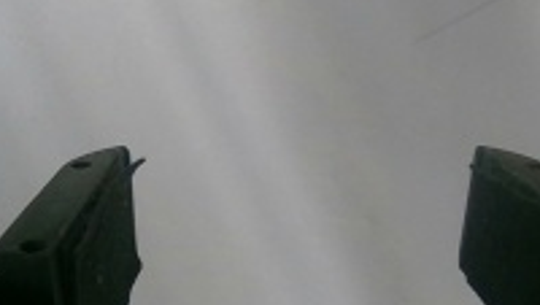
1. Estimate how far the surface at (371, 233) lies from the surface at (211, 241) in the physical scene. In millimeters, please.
62
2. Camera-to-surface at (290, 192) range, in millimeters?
228
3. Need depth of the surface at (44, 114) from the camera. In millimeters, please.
223
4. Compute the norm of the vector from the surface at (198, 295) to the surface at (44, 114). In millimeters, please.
92
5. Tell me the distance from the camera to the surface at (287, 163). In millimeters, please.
227
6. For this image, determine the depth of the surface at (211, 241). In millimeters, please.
228
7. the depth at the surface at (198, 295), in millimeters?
230
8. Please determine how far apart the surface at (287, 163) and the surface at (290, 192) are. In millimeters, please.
12
